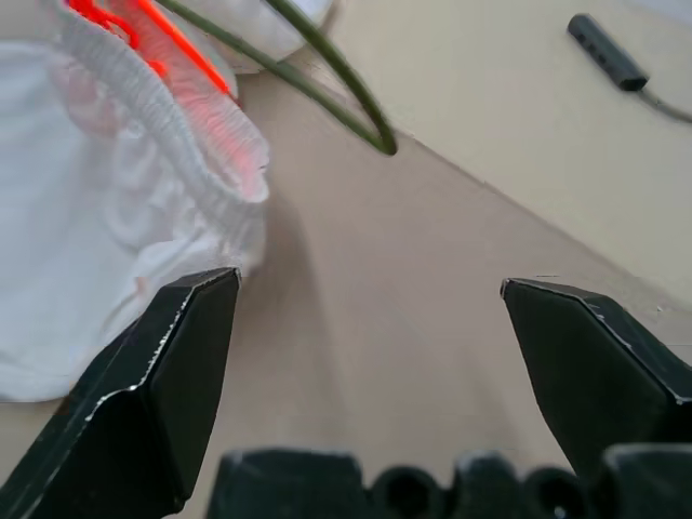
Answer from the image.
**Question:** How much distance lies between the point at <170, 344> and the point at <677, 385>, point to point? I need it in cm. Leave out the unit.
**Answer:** 7.1

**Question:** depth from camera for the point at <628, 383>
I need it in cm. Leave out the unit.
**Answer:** 6.2

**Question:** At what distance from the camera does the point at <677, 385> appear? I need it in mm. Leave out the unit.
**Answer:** 58

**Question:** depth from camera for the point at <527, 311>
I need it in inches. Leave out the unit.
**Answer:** 3.6

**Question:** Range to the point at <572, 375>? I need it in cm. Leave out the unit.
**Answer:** 7.5

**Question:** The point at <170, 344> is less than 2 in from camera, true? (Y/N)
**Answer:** N

